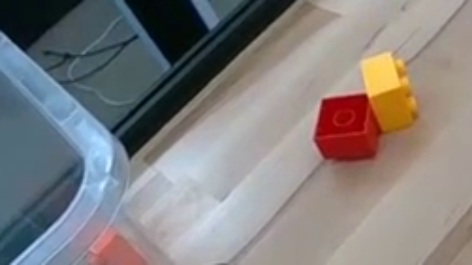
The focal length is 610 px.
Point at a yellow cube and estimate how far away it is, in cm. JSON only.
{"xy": [388, 91], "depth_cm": 33.7}
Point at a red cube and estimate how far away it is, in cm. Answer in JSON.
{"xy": [346, 126], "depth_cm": 34.7}
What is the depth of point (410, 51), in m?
0.396
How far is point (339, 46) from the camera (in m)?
0.425
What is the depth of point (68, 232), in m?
0.185
